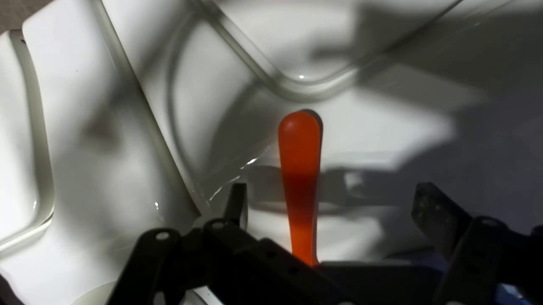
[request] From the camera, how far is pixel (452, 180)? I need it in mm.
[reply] 188mm
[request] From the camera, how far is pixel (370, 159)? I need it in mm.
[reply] 185mm
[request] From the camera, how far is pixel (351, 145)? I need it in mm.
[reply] 182mm
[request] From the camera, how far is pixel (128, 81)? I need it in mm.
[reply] 195mm
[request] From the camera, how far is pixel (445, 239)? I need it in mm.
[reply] 132mm
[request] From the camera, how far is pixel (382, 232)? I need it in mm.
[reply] 203mm
